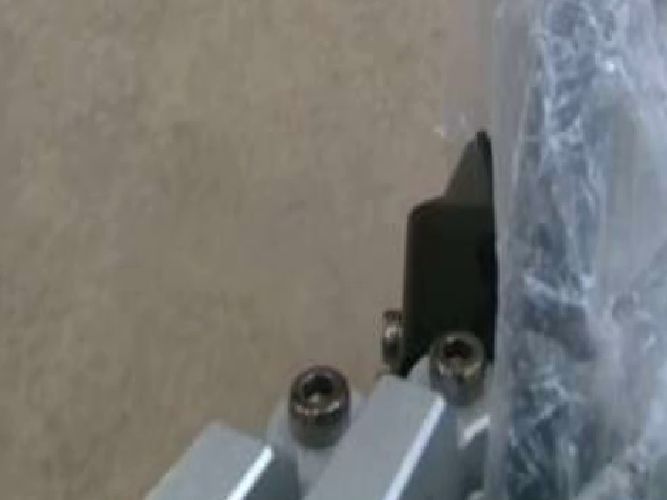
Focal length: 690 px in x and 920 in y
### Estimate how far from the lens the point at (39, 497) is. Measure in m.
Approximately 0.422 m.

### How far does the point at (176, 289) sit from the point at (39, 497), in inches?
The distance is about 4.4 in.

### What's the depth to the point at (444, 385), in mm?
It's roughly 105 mm from the lens.

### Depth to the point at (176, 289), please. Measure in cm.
Roughly 44.3 cm.

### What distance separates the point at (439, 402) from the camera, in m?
Looks like 0.091 m.

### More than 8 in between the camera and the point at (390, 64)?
Yes.

